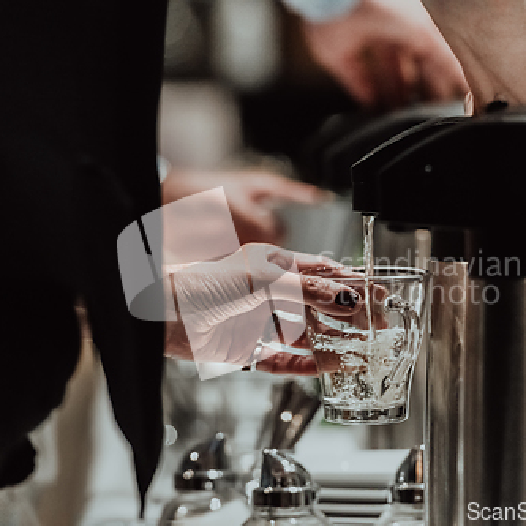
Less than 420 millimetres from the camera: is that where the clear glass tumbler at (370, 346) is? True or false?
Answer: false
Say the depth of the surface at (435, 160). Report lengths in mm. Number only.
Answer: 772
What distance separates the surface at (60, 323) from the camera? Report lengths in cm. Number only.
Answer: 91.8
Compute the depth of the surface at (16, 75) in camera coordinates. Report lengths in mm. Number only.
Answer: 856
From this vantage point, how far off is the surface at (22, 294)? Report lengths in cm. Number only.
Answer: 91.2
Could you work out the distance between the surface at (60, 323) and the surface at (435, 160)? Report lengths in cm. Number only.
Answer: 29.2
